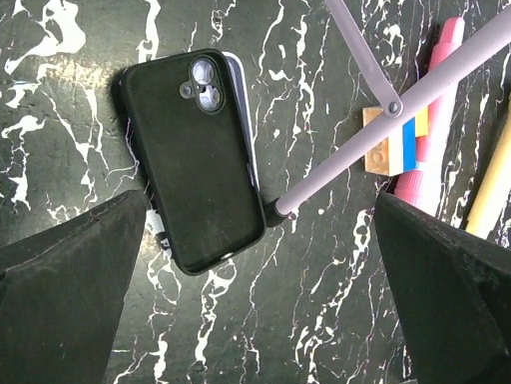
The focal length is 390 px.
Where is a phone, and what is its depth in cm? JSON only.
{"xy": [193, 142], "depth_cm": 27.4}
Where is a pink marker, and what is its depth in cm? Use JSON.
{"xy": [418, 185], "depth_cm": 38.6}
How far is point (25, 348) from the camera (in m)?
0.08
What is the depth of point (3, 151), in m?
0.23
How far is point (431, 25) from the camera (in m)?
0.42
